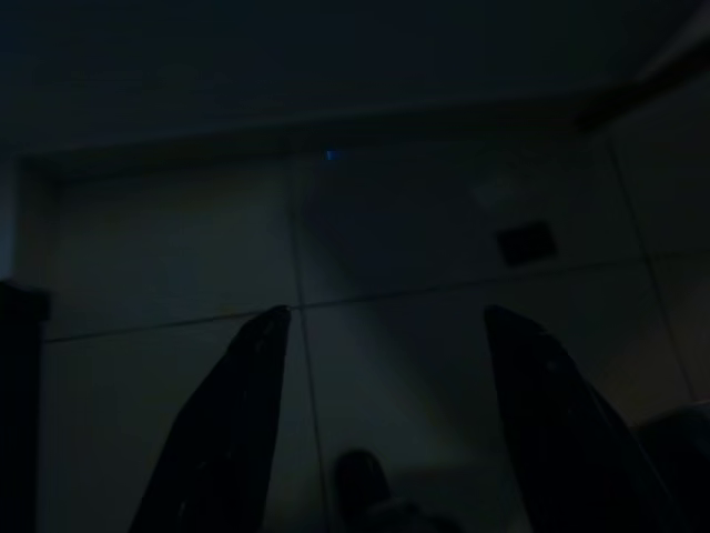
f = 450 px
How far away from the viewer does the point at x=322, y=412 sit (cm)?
About 64.6 cm.
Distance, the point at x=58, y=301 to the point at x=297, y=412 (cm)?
About 41.0 cm.
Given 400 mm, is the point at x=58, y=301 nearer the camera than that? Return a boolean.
False
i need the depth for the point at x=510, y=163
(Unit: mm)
About 821 mm.
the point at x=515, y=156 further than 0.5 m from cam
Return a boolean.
True
